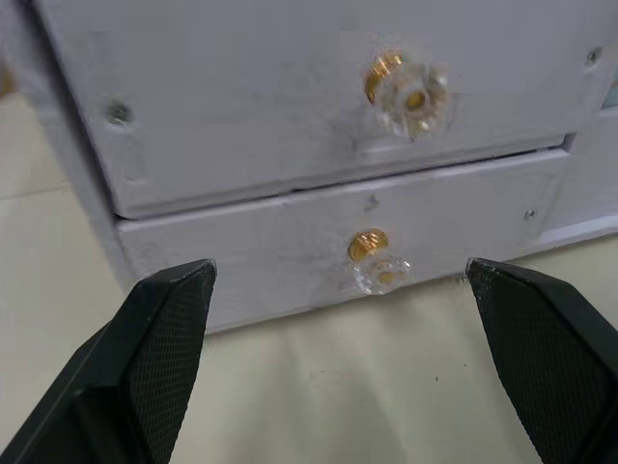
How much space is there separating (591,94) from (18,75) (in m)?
0.160

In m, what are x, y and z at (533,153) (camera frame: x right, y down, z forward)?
(0.078, -0.027, 0.132)

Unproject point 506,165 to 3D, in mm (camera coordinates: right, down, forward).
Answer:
(67, -22, 129)

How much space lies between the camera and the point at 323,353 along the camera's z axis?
0.477 ft

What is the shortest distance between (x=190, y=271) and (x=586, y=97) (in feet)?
0.440

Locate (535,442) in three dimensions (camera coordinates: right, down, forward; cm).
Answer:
(4.3, 4.1, 7.2)

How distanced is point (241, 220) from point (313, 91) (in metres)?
0.042

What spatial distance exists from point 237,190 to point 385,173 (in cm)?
4.6

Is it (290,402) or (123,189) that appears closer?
(123,189)

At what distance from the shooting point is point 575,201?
0.162m

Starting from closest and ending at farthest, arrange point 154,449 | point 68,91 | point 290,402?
point 154,449
point 68,91
point 290,402

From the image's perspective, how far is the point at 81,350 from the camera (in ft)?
0.203

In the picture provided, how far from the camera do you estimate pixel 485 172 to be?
12.8 cm

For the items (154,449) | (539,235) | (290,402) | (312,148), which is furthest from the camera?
(539,235)

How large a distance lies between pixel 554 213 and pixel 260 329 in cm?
13.5

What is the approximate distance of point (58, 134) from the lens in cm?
8.7

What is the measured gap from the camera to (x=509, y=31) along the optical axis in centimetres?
10.2

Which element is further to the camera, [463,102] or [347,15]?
[463,102]

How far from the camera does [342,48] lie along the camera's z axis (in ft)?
0.306

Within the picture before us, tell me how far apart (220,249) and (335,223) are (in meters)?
0.037

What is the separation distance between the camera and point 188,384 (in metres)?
0.081

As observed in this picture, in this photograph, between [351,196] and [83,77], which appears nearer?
[83,77]

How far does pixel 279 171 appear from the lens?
4.23 inches
